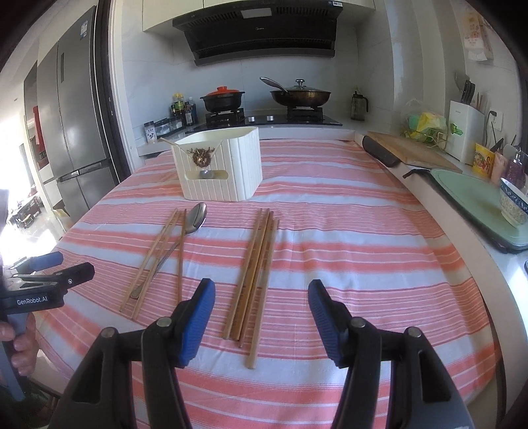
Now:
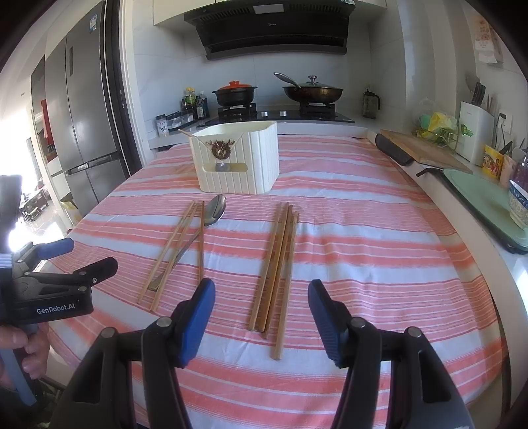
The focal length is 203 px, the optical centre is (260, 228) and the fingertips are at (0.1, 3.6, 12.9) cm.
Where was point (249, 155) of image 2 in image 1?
[229, 162]
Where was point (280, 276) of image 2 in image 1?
[256, 284]
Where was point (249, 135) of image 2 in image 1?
[229, 142]
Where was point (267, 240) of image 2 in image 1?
[246, 248]
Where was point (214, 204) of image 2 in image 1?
[195, 212]
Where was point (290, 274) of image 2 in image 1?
[267, 282]
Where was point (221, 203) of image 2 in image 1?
[202, 211]
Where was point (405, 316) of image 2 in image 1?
[387, 324]
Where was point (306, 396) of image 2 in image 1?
[279, 405]
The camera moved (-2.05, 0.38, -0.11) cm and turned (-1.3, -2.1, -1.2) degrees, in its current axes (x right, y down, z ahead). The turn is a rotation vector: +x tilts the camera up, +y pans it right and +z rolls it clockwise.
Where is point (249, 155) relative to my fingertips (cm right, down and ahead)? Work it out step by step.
Same point in image 1: (229, 162)
Lens distortion: too large to triangulate
Estimated depth ≈ 33.9 cm
Right of the camera ≈ -2.0 cm
Down from the camera ≈ -12.7 cm
Offset = (right, down, depth) − fingertips = (-2.0, -12.7, 33.9) − (0.1, 3.6, 12.9) = (-2.1, -16.3, 21.0) cm
Is that point where the fingertips would close? no
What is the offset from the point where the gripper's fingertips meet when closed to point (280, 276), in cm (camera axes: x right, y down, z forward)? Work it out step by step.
Same point in image 1: (256, 284)
Lens distortion: small
Without the rotation = (256, 284) rotated by (1.3, 2.1, 1.2) degrees = (262, 279)
Shift in x = 262 − 280 = -18 px
Pixels from centre = 262 − 260 = 2 px
Depth = (focal length × move right − pixels from centre × move ahead) ÷ shift = (203 × (-2.05) − 2 × (-0.11)) ÷ (-18) = (-416.15 − (-0.22)) ÷ (-18) = -415.93 ÷ (-18) = 23.1 cm
Right of the camera ≈ 2.2 cm
Down from the camera ≈ 5.6 cm
Offset = (right, down, depth) − fingertips = (2.2, 5.6, 23.1) − (0.1, 3.6, 12.9) = (2.1, 2.0, 10.2) cm
Is that point where the fingertips would close? no
